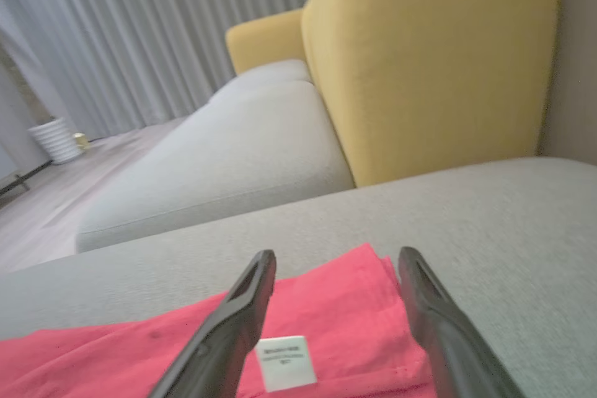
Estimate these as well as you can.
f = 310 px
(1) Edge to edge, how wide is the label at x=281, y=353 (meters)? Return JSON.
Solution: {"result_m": 0.026}
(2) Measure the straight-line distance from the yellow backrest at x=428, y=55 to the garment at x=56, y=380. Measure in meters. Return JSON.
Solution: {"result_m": 0.497}
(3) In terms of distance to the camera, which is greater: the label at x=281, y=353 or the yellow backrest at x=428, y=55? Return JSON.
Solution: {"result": "yellow backrest"}
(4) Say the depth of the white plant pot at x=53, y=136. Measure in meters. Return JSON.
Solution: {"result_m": 2.708}
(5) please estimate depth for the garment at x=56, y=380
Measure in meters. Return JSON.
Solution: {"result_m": 0.187}
